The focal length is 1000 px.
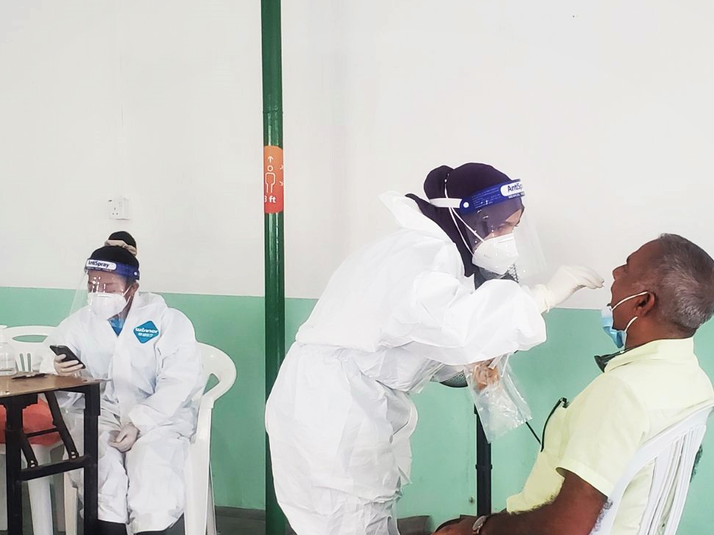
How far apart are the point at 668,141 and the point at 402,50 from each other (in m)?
0.96

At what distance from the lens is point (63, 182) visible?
161 inches

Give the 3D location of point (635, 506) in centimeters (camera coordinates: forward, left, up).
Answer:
(158, -45, -39)

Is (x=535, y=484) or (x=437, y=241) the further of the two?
(x=437, y=241)

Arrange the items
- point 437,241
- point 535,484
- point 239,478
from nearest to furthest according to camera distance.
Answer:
point 535,484, point 437,241, point 239,478

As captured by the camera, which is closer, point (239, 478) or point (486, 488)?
point (486, 488)

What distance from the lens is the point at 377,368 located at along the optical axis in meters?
1.99

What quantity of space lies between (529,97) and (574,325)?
2.43 feet

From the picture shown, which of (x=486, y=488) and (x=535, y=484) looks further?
(x=486, y=488)

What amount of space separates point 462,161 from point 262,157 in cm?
79

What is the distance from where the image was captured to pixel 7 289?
424 centimetres

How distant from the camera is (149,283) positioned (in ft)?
12.9

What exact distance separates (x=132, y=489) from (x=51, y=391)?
1.31ft

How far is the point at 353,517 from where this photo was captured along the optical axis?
1.98m

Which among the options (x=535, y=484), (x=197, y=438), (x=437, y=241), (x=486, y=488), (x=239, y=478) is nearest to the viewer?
(x=535, y=484)

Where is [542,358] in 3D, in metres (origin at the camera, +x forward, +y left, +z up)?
(3.19, -0.60, -0.29)

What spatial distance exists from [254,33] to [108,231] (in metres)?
0.98

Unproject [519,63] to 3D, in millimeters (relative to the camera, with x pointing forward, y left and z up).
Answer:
(3215, -521, 652)

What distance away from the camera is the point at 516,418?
221 centimetres

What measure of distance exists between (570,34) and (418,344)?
5.10 ft

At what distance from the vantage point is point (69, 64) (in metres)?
4.06

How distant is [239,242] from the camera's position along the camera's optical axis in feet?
12.3

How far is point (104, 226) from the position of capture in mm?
3999
